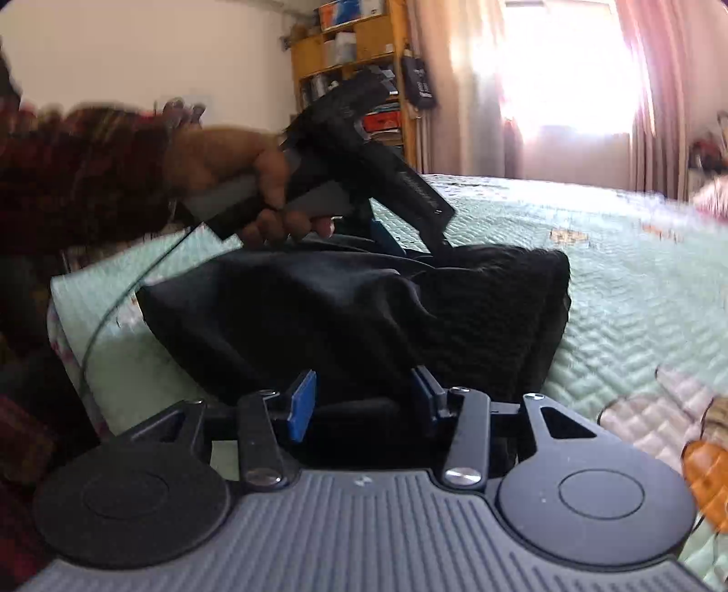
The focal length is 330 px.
Q1. is the spot at pixel (462, 203) nearer to camera compared to the spot at pixel (407, 40)
Yes or no?
A1. yes

Q2. is the spot at pixel (156, 73) nearer to camera compared to the spot at pixel (364, 56)
Yes or no?
A2. yes

Q3. is the spot at pixel (290, 9) nearer to camera compared to the spot at pixel (120, 339)
Yes or no?
A3. no

Q4. Checking: how far is the spot at pixel (364, 56) from the spot at pixel (156, 73)? Reply in plain English.
A4. The 3D distance between the spot at pixel (364, 56) and the spot at pixel (156, 73) comes to 1.48 m.

Q5. How far from the camera would you say the spot at pixel (415, 222) is? Reply in plain English.
A5. The photo places the spot at pixel (415, 222) at a depth of 0.25 m.

Q6. how far away is the spot at pixel (407, 40) from the spot at pixel (120, 339)
Reply in plain English.
A6. The actual distance between the spot at pixel (120, 339) and the spot at pixel (407, 40) is close to 2.70 m.

